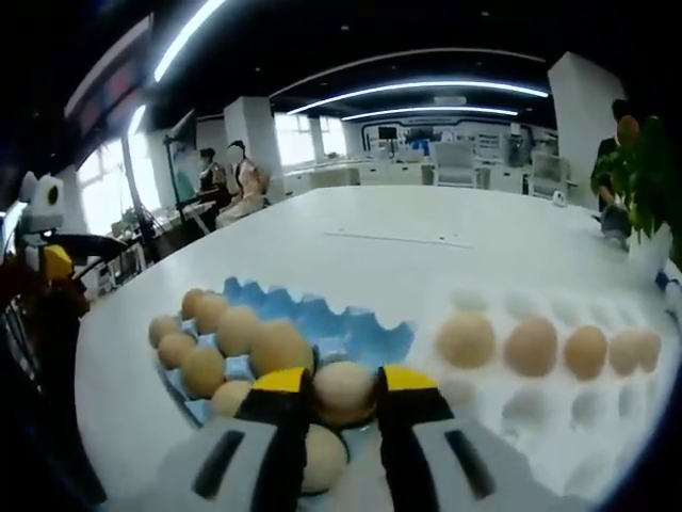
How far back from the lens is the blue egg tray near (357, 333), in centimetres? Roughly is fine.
About 17 centimetres.

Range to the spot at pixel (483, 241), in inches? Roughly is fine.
About 13 inches.

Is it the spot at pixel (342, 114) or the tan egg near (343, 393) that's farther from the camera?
The spot at pixel (342, 114).

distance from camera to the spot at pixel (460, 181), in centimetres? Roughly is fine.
About 199 centimetres.

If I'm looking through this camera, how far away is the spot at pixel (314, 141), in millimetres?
About 5400 millimetres.

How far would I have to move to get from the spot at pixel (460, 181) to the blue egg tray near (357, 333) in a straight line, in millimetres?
About 2363 millimetres.

